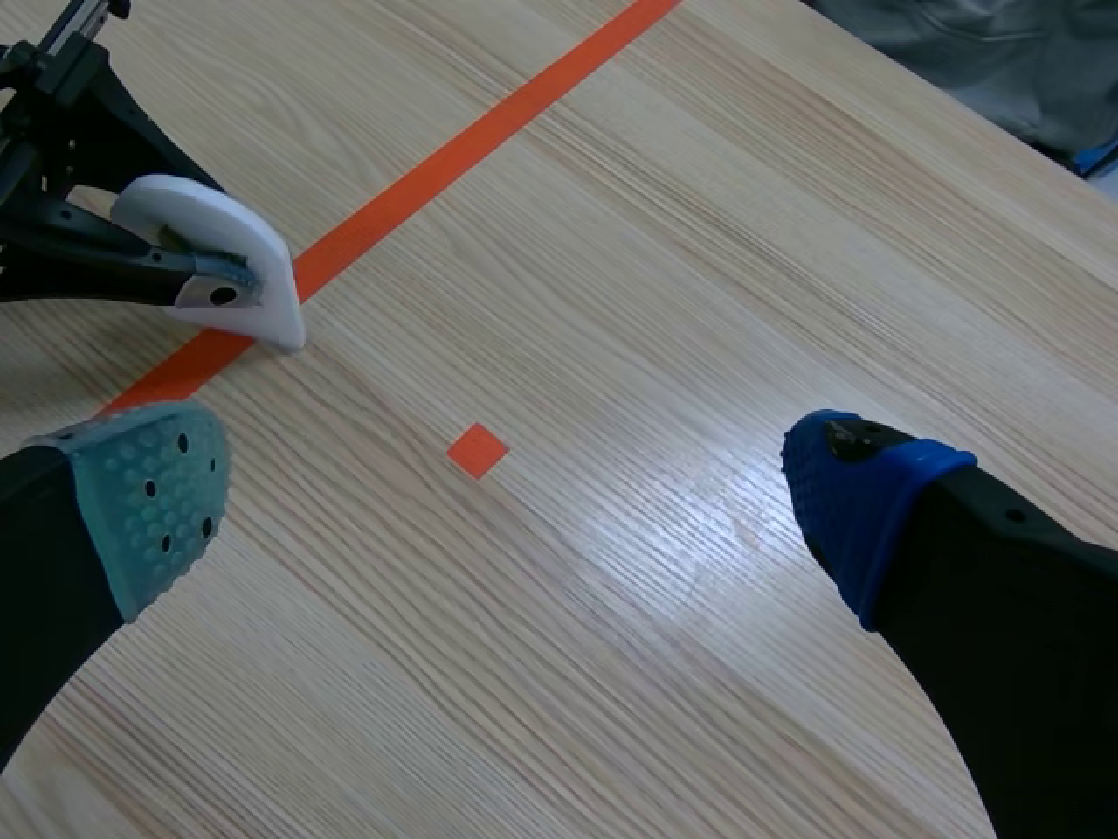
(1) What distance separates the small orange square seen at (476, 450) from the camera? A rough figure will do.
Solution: 31 cm
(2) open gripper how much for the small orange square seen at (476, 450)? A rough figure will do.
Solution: 2 cm
